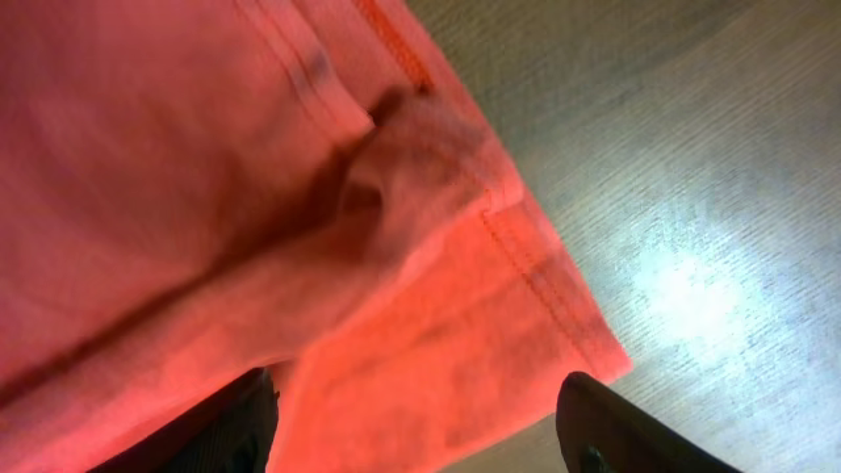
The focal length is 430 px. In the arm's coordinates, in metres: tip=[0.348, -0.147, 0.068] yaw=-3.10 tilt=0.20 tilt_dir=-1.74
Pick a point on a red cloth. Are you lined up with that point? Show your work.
Red cloth: pixel (243, 230)
Going straight down, the gripper lands at: (410, 289)
Error right in the image ~ -0.059 m
Error up in the image ~ 0.021 m
Image right, in the arm's axes = (cos(yaw), sin(yaw)) = (cos(-3.10), sin(-3.10)) = (-0.999, -0.042)
Image up, in the arm's axes = (-sin(yaw), cos(yaw)) = (0.042, -0.999)
Move = error right * image right + error up * image up = -0.059 * (-0.999, -0.042) + 0.021 * (0.042, -0.999) = (0.060, -0.019) m
New position = tip + move = (0.348, -0.147) + (0.060, -0.019) = (0.408, -0.166) m
Length of the move = sqrt(0.060**2 + (-0.019)**2) = 0.063 m
Lined up (within 0.02 m)? 0.063 >= 0.02, so no
